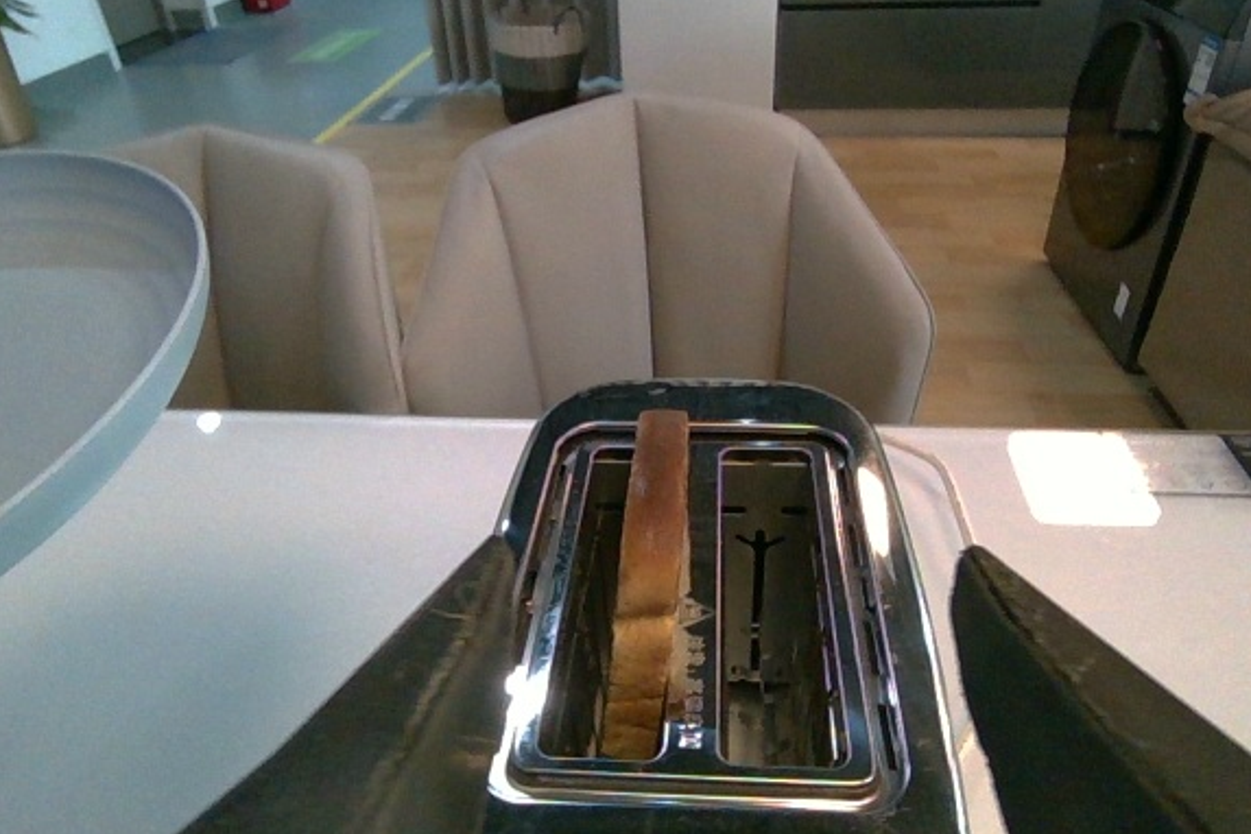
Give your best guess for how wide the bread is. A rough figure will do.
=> 2 centimetres
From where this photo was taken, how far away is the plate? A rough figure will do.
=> 25 centimetres
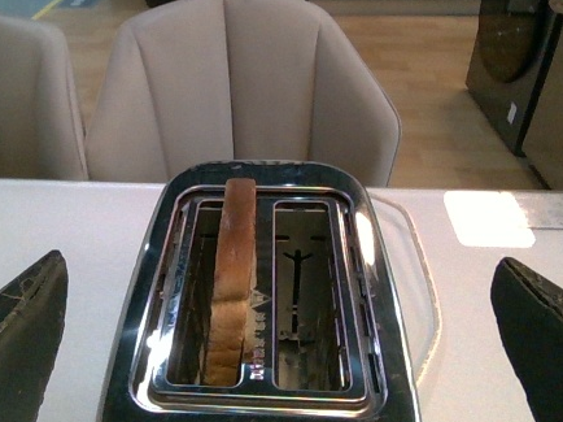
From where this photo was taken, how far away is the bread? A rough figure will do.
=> 27 centimetres
